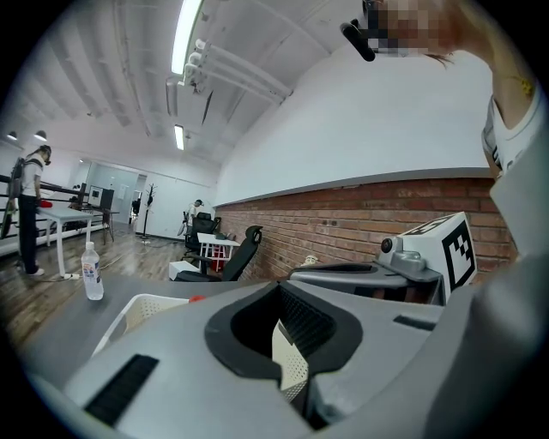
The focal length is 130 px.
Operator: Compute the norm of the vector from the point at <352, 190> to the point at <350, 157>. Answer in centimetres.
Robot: 20.3 cm
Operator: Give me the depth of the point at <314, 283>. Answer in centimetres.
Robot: 10.4 cm
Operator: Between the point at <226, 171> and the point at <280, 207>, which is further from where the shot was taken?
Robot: The point at <226, 171>
